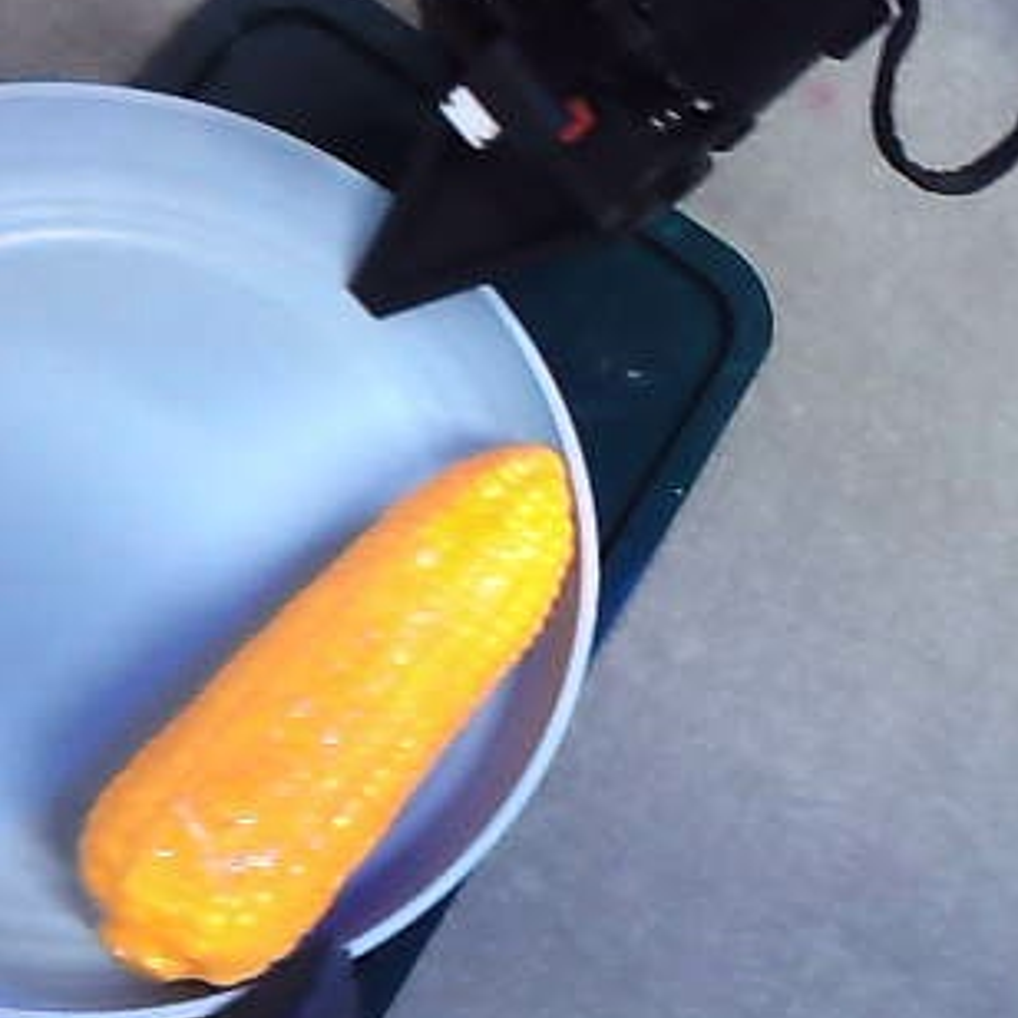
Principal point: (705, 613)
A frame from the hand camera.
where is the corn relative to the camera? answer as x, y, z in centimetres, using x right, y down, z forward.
(-7.4, 2.0, 29.9)
